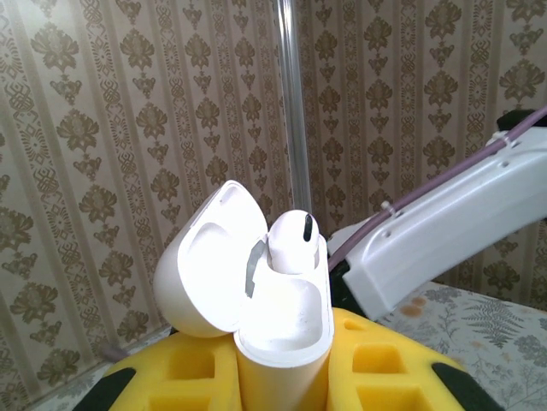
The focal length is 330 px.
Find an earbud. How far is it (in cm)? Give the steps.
Pixel: (293, 235)
Endpoints: (267, 241), (318, 241)
Size in pixels = 318 - 267 = 51 px
Physical size ≈ 1.5 cm
Distance = focal length × physical size / size in pixels = 330 × 1.5 / 51 = 9.7 cm
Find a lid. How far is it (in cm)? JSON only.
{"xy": [202, 267], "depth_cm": 7.0}
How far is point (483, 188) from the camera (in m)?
0.225
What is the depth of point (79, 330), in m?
0.626
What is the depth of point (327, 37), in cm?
84.8
